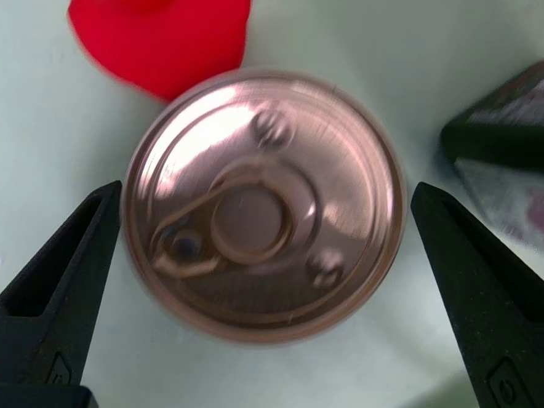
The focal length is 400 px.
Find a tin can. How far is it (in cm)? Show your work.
Position in the image: (266, 191)
Endpoints: (238, 340), (290, 73)
Size in pixels = √((290 − 238)² + (340 − 73)²) = 272 px
Actual size ≈ 7.3 cm
Distance from the camera = focal length × actual size ÷ size in pixels = 400 × 7.3 ÷ 272 = 10.7 cm
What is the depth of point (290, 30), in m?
0.12
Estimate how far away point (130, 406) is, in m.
0.15
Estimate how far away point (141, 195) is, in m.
0.10
